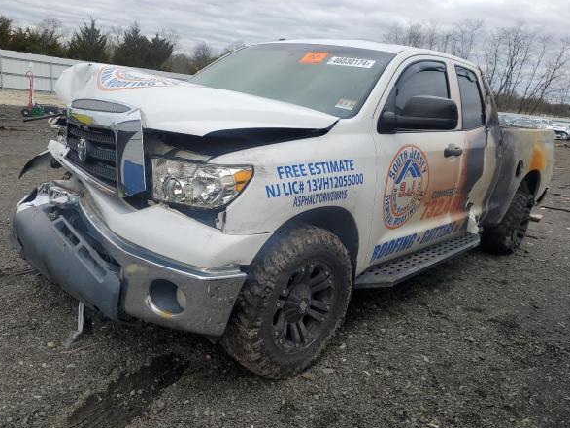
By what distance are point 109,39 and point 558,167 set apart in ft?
105

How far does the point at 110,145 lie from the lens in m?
2.66

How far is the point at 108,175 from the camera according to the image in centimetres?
269

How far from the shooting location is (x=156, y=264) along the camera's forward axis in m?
2.36

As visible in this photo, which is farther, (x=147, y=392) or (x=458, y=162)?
(x=458, y=162)

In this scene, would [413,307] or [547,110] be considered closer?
[413,307]

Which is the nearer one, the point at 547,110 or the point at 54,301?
the point at 54,301

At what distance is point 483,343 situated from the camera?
3615 mm

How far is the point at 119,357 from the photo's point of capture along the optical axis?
9.56ft

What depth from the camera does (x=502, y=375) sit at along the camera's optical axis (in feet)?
10.5

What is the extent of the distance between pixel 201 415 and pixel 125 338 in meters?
0.82

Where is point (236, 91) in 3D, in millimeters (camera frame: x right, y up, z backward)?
(-327, 820, -3527)

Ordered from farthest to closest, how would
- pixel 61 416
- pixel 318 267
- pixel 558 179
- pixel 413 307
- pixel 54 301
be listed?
pixel 558 179 > pixel 413 307 > pixel 54 301 > pixel 318 267 > pixel 61 416

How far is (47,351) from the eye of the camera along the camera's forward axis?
9.45ft

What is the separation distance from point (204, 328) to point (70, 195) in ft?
3.86

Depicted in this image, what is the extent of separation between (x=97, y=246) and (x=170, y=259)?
527 mm

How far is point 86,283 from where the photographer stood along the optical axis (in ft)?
8.18

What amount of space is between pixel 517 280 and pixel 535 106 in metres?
53.5

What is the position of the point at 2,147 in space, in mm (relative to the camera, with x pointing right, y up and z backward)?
(-5020, 1182, -9277)

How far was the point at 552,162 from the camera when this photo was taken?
6091 mm

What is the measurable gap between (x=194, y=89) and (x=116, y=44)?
127 ft

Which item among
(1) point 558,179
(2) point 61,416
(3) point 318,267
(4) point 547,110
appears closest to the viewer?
(2) point 61,416

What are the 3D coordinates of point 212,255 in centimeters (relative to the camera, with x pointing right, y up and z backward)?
(-32, -18, -233)
